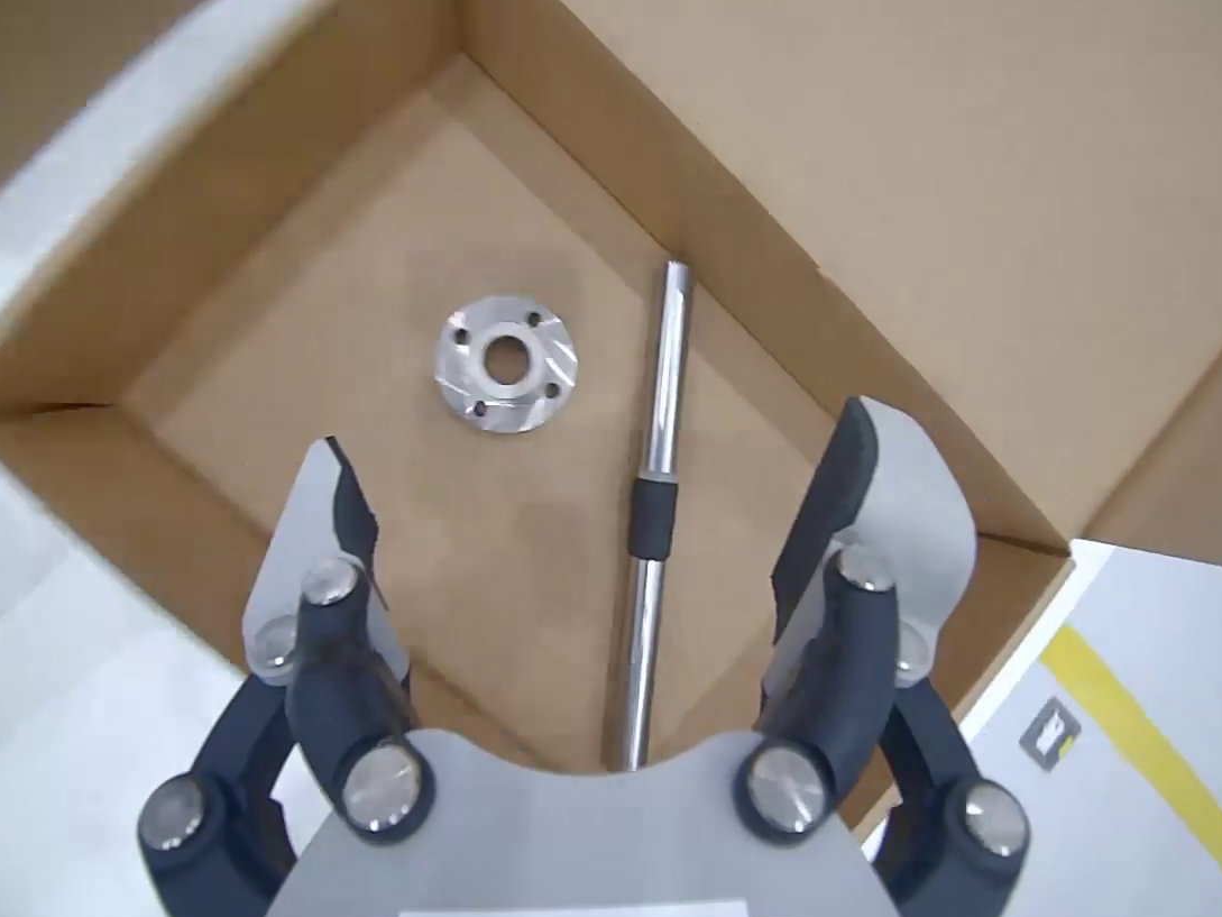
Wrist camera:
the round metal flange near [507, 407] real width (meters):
0.057
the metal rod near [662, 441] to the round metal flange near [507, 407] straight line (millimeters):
66
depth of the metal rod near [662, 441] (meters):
0.228
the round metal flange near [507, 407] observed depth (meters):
0.222
